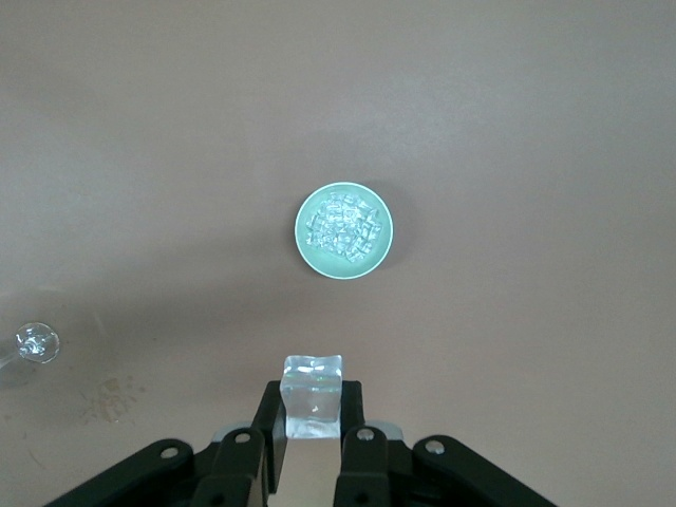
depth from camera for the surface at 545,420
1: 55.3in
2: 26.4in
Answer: 2
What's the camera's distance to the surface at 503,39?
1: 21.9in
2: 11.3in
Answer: 1
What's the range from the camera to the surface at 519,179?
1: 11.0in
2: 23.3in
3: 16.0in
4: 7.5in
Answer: 2
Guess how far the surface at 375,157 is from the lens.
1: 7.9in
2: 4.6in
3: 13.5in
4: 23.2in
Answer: 4
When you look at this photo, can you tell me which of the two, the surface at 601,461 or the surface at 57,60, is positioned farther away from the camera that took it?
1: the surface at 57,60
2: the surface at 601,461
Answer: 2
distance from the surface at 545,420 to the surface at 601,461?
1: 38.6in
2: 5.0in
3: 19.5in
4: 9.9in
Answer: 2
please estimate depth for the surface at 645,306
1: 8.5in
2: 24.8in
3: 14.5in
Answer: 2
